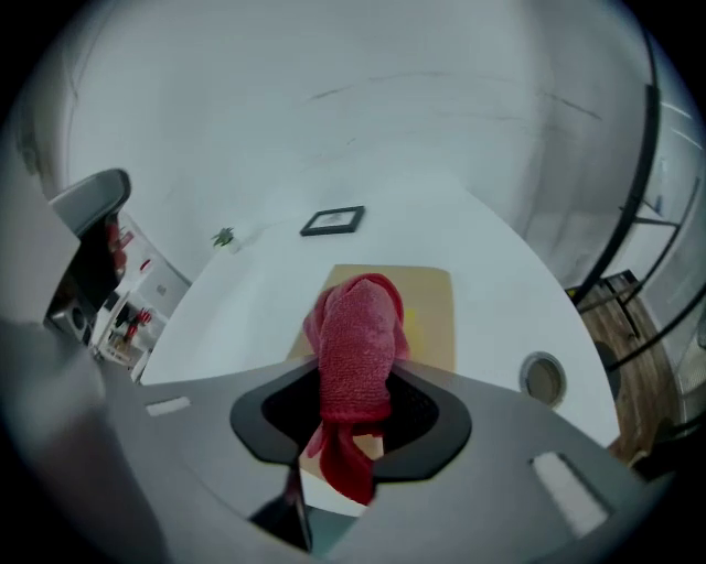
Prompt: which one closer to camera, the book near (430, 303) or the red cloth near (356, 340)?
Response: The red cloth.

